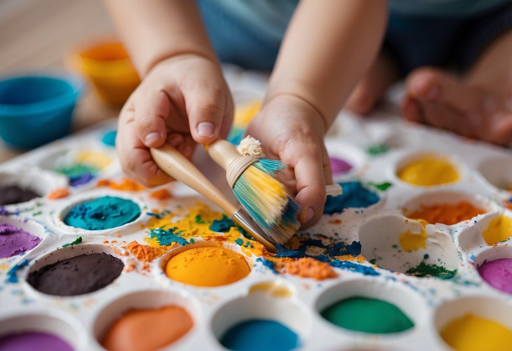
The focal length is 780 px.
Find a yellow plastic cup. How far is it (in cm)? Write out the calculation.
Position in the image: (106, 69)
Opposite edges: (79, 45), (131, 92)
Span in the image = √((131 - 79)² + (92 - 45)²) = 70 px
Real span ≈ 6.0 cm
Depth = focal length × real span / span in the image = 780 × 6.0 / 70 = 66.9 cm
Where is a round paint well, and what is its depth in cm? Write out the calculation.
Position in the image: (408, 247)
Opposite edges: (358, 232), (457, 262)
Span in the image = √((457 - 358)² + (262 - 232)²) = 103 px
Real span ≈ 5.8 cm
Depth = focal length × real span / span in the image = 780 × 5.8 / 103 = 43.9 cm
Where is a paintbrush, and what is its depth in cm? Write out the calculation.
Position in the image: (261, 190)
Opposite edges: (214, 141), (297, 230)
Span in the image = √((297 - 214)² + (230 - 141)²) = 122 px
Real span ≈ 6.2 cm
Depth = focal length × real span / span in the image = 780 × 6.2 / 122 = 39.6 cm
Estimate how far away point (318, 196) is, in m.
0.405
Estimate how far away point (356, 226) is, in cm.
44.2
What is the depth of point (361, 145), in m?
0.538
